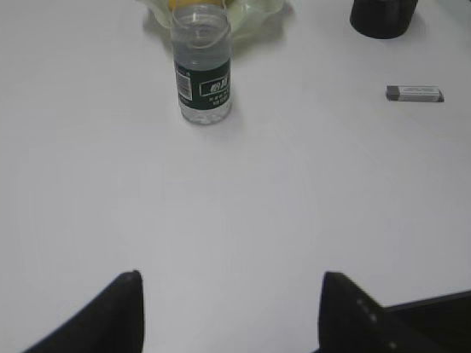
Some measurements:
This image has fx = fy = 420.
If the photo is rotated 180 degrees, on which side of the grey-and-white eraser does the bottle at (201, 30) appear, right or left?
right
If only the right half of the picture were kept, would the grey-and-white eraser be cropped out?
no
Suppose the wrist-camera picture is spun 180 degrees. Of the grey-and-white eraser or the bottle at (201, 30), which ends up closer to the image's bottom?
the bottle
